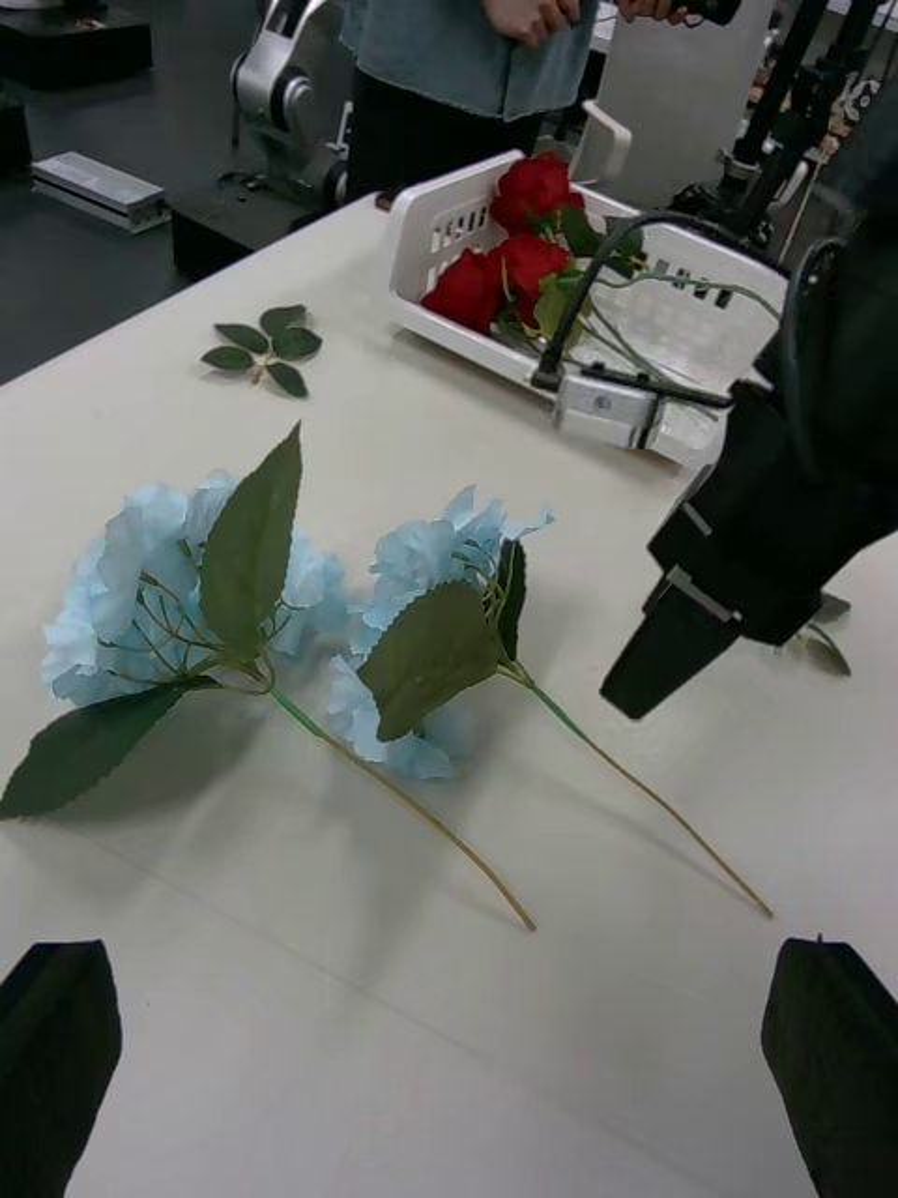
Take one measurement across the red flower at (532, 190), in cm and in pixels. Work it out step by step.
Physical span ≈ 8.3 cm
Edges: (491, 209), (567, 176)
Span in the image = √((567 − 491)² + (209 − 176)²) = 83 px
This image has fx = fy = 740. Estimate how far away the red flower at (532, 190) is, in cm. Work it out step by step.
Distance from the camera = focal length × physical span ÷ span in the image = 740 × 8.3 ÷ 83 = 74.0 cm
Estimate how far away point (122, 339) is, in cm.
62.0
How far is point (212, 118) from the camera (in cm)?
324.0
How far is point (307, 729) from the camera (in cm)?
37.4
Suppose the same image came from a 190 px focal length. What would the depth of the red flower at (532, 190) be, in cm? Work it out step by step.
Distance from the camera = focal length × physical span ÷ span in the image = 190 × 8.3 ÷ 83 = 19.0 cm
